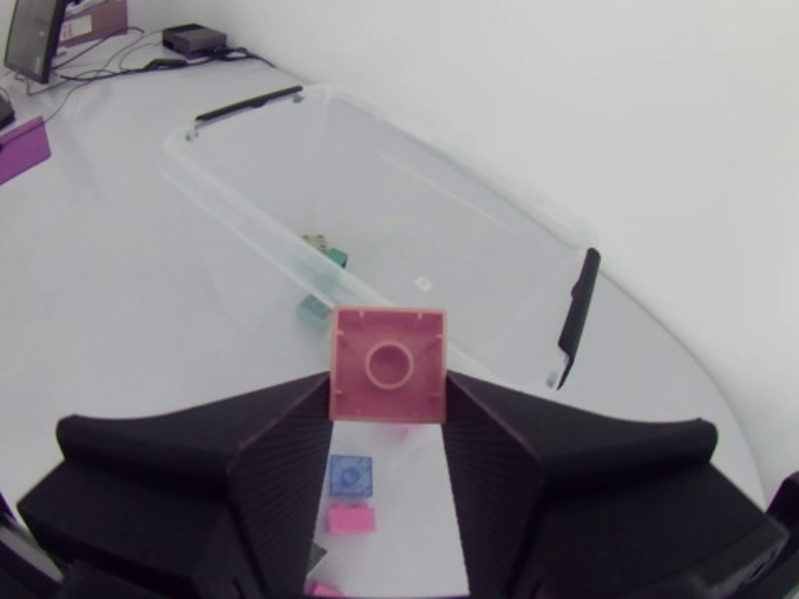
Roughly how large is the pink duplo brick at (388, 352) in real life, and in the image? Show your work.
True span ≈ 3.1 cm
Edge pixels: (387, 421), (390, 308)
Apparent span = √((390 − 387)² + (421 − 308)²) = 113 px
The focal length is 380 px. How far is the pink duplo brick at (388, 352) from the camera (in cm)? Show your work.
Depth = focal length × true span / apparent span = 380 × 3.1 / 113 = 10.4 cm
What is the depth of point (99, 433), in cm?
3.8
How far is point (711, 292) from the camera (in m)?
0.428
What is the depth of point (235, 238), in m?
0.224
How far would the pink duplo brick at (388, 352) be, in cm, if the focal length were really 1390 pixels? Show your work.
Depth = focal length × true span / apparent span = 1390 × 3.1 / 113 = 38.1 cm
